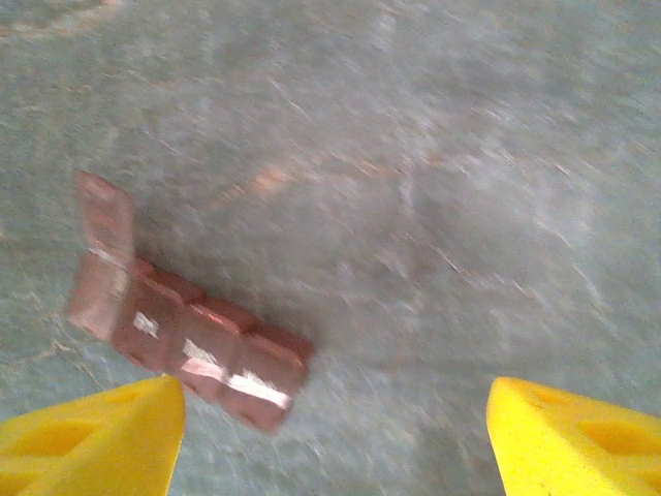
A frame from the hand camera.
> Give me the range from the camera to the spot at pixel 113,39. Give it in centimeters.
~18.8 cm
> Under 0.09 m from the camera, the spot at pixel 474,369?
no
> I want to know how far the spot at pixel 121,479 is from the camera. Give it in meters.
~0.068 m
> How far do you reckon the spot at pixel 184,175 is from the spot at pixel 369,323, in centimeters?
~11.0 cm
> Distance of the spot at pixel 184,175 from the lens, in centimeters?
~19.0 cm
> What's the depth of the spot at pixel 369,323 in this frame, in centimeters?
~18.1 cm
